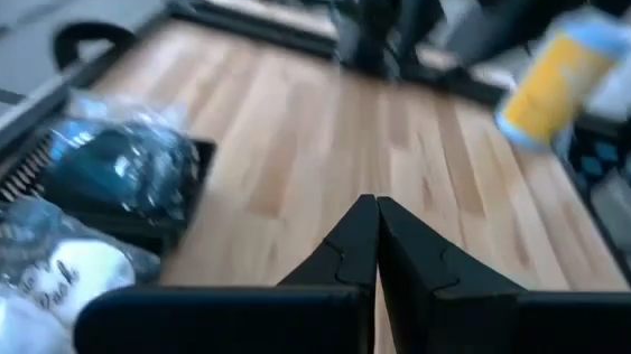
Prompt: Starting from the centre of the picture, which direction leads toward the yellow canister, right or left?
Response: Right

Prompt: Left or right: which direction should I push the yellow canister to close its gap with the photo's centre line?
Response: Left

